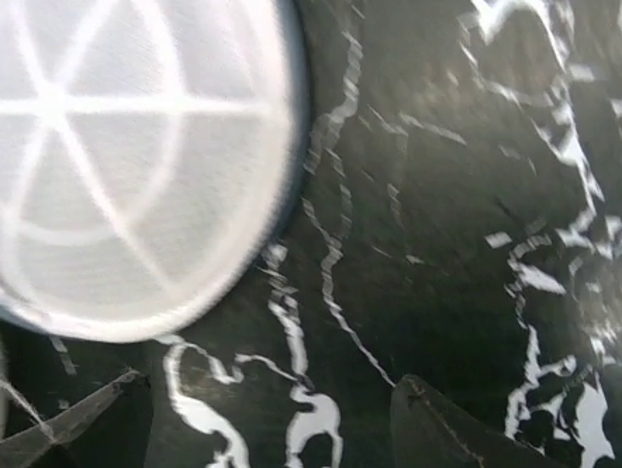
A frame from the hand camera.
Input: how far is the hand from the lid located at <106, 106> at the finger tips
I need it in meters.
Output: Distance is 0.112m.
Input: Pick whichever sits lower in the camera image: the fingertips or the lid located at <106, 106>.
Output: In the camera image, the fingertips appear lower than the lid located at <106, 106>.
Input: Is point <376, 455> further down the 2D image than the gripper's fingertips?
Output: Yes.
